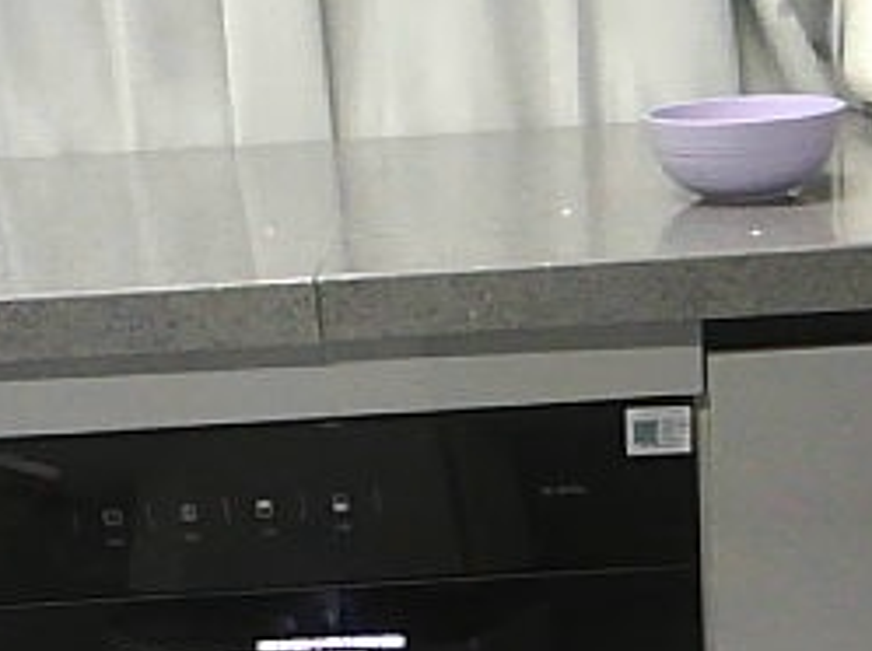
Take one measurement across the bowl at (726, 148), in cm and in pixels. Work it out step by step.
Real size ≈ 11.5 cm
Endpoints: (653, 148), (831, 148)
Size in the image = 831 - 653 = 178 px
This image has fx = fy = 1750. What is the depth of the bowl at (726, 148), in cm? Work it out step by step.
Distance from the camera = focal length * real size / size in the image = 1750 * 11.5 / 178 = 113.1 cm
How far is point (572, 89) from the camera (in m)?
1.625
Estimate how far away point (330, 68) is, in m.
1.623
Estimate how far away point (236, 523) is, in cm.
109.3
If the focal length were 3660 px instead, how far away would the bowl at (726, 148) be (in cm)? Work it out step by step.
Distance from the camera = focal length * real size / size in the image = 3660 * 11.5 / 178 = 236.5 cm
